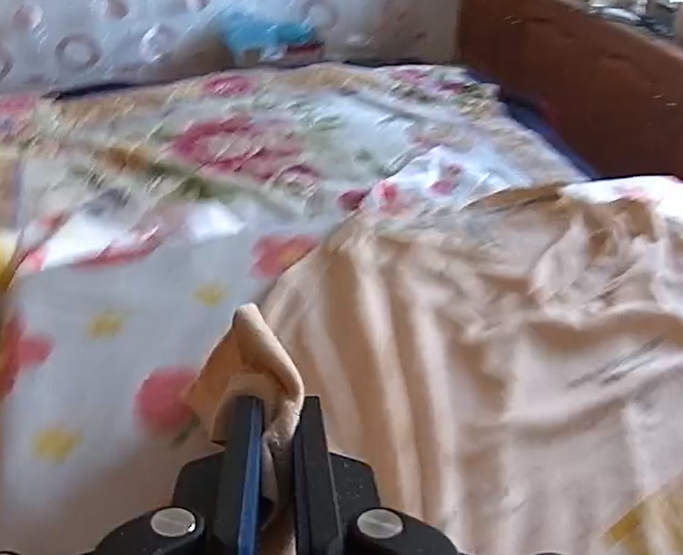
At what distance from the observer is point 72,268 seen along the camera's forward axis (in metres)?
0.364

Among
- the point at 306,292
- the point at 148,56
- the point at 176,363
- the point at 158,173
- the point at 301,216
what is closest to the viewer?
the point at 176,363

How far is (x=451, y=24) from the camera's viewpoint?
7.192ft

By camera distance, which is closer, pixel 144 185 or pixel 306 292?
pixel 306 292

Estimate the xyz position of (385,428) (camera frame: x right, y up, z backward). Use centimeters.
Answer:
(2.3, -7.5, -27.2)

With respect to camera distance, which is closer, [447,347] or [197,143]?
[447,347]

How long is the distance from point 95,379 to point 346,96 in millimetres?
1134

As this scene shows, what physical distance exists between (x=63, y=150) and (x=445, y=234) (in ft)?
2.949

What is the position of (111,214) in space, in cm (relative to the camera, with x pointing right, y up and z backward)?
(-36.9, 10.2, -84.7)

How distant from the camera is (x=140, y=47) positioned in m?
1.793

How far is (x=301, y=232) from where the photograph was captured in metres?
0.416

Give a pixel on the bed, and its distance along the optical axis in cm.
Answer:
(109, 339), 31.8 cm

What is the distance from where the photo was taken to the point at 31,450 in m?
0.250

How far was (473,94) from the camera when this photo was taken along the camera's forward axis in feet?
4.534

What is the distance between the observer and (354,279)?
0.360 metres

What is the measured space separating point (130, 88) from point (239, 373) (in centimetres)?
132.7

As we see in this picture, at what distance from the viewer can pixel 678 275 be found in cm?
41.1

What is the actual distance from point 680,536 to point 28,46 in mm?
2096
